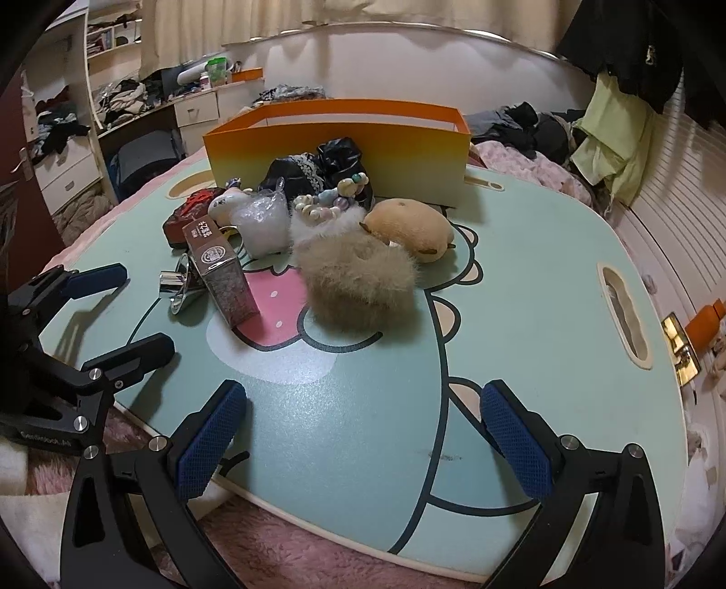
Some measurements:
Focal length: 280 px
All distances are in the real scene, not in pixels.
Compute the norm of the vector from point (492,506) to point (327,276). A rough figure will do. Answer in a sentence.
Answer:
I get 12 cm.
How long would a straight line from point (278,139) to point (496,401) be? A rough figure will do. Tell me briefly.
Answer:
About 23 cm.
Which is further into the scene, point (327,276) or point (492,506)? Answer in a sentence.
Answer:
Point (327,276) is further.
Of point (278,139) and point (448,131), which one is farther from the camera? Answer in a sentence.
Answer:
Point (278,139) lies farther out.
Depth of point (347,397) from the viewer? A rough figure will do. Tell me briefly.
Answer:
Around 11 cm.
